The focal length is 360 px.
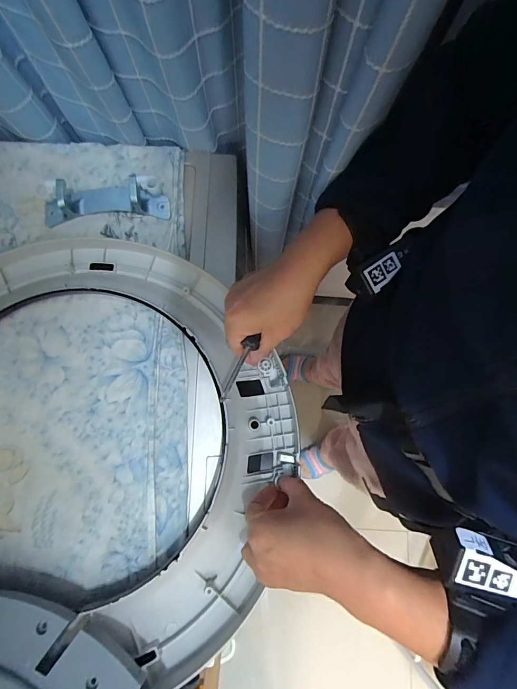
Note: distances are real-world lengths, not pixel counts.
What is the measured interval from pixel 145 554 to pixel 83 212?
0.40 metres

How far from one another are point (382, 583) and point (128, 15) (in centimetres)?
49.1

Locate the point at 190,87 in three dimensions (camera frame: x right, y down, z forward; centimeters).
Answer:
(-7.0, -26.5, 37.0)

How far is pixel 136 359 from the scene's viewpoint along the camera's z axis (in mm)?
413

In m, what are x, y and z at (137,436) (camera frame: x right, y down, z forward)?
(-0.133, 0.101, 0.396)

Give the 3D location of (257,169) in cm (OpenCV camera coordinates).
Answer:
(-0.1, -17.4, 35.5)

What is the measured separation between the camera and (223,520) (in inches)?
14.59

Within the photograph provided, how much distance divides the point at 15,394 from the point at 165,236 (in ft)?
0.82

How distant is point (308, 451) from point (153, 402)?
2.768 feet

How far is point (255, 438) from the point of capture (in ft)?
1.28

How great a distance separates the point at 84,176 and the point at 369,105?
362 millimetres

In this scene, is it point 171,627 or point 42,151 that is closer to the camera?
point 171,627

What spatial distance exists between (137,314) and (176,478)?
0.631ft

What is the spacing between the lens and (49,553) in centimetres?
37.0

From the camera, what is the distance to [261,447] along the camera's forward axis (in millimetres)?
390

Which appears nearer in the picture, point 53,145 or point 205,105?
point 205,105

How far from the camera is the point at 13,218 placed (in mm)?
443

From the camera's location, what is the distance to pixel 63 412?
0.40 m

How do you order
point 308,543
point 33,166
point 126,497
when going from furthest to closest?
point 33,166
point 126,497
point 308,543

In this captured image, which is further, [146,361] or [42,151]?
[42,151]

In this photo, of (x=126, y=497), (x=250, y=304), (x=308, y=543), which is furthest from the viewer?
(x=126, y=497)

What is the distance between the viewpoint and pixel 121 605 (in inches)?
13.51

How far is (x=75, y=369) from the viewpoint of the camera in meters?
0.41
